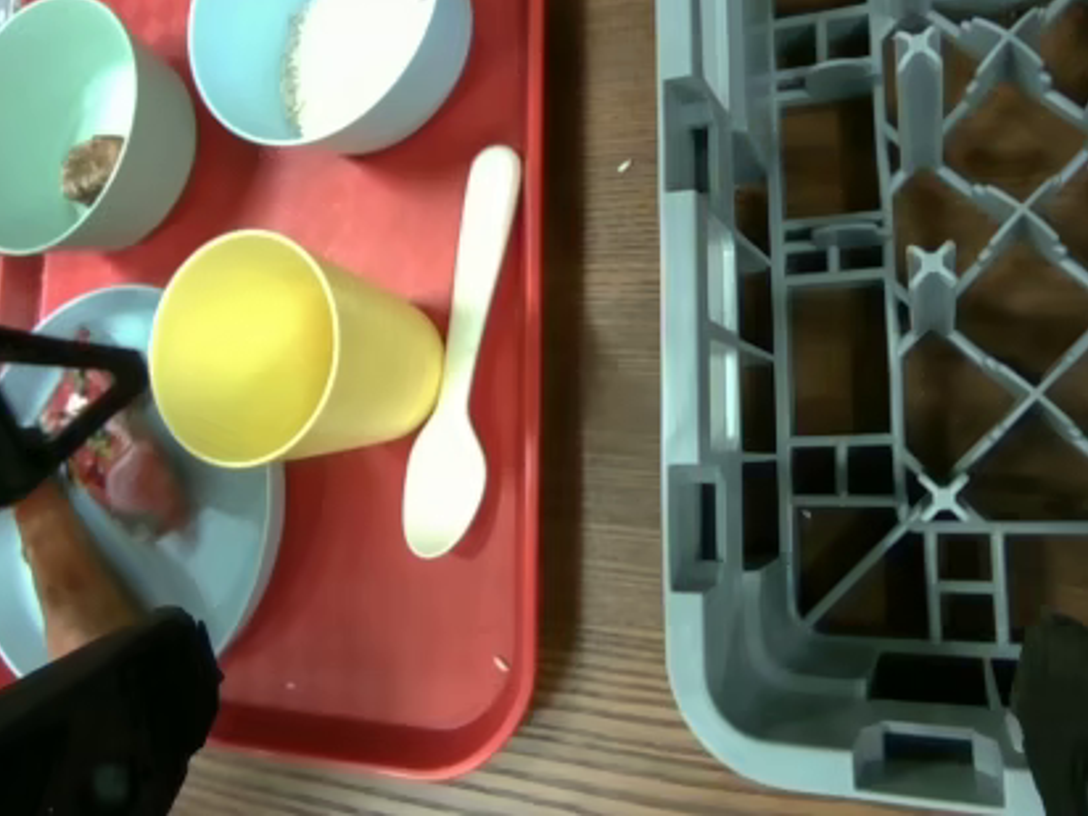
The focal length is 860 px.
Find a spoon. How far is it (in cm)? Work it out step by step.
Position in the image: (444, 463)
Edges: (436, 557), (483, 153)
Size in the image = sqrt((483 - 436)**2 + (557 - 153)**2) = 407 px
Actual size ~ 15.5 cm
Distance = focal length * actual size / size in the image = 860 * 15.5 / 407 = 32.8 cm
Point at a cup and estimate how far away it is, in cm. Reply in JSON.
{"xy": [291, 352], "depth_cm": 32.0}
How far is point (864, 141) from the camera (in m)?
0.290
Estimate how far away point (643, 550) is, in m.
0.303
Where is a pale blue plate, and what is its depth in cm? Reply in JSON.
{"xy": [199, 569], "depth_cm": 36.5}
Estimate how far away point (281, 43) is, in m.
0.373
